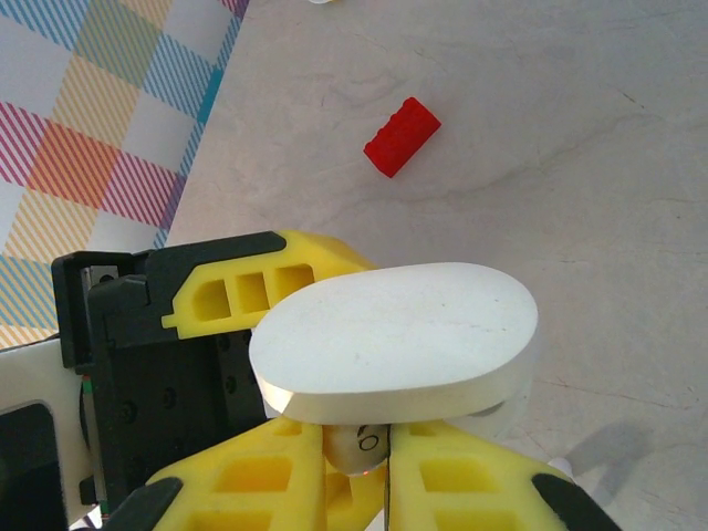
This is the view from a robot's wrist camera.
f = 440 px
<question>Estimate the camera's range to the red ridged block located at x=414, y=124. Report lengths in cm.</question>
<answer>36.5 centimetres.</answer>
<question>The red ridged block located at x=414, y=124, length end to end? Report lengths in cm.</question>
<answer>Roughly 6.3 centimetres at its longest.</answer>
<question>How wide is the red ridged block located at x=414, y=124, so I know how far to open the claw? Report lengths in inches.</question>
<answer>Around 1.3 inches, I'd say.</answer>
